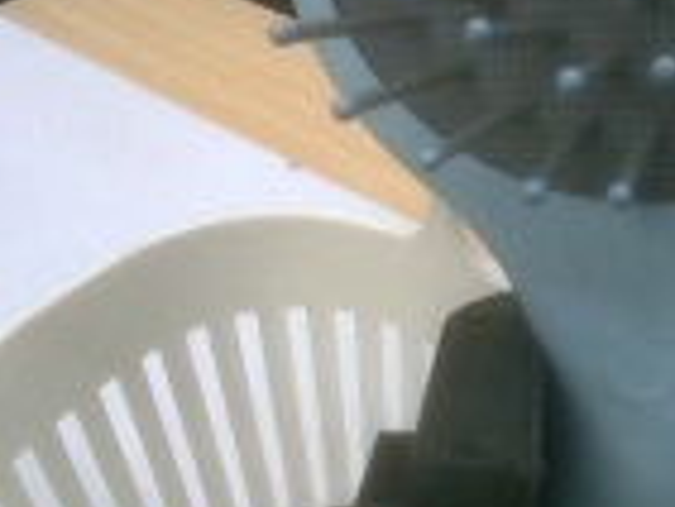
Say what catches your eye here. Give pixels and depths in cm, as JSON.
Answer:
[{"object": "basket", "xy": [16, 499], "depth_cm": 16.1}]

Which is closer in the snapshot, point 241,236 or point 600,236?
point 600,236

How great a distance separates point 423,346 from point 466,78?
0.304 feet

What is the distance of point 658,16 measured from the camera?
7.9 centimetres

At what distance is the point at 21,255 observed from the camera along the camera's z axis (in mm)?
329

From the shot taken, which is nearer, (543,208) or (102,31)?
(543,208)

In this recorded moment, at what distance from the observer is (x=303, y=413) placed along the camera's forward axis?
7.46 inches

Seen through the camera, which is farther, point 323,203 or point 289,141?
point 289,141

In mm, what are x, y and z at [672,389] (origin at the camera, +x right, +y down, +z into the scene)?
(28, 12, 85)

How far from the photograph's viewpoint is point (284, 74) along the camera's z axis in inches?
17.23

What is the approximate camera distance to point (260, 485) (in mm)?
196

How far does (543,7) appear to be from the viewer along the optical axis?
0.269 feet

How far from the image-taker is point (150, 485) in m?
0.182

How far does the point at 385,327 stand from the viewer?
0.575 feet

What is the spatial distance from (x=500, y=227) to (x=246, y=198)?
0.862 ft

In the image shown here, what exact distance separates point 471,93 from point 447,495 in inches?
1.29

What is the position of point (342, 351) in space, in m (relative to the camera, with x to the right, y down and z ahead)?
(0.002, 0.017, 0.182)
